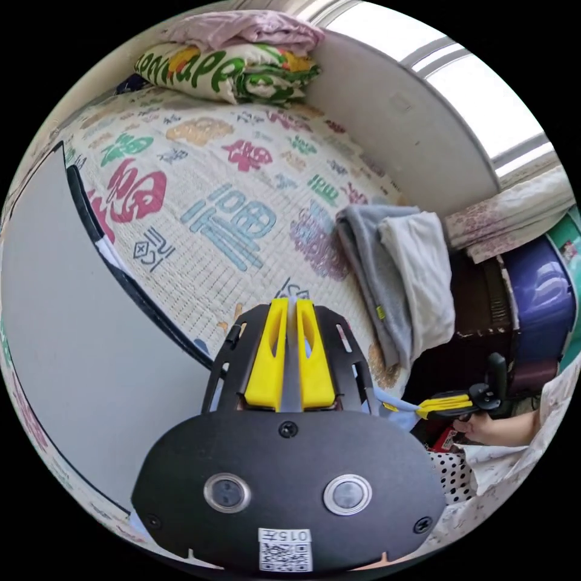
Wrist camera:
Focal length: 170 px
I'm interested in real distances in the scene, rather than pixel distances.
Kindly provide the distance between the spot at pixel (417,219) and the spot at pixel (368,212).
0.208m
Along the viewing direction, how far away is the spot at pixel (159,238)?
0.239m
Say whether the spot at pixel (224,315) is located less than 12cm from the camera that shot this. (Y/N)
N
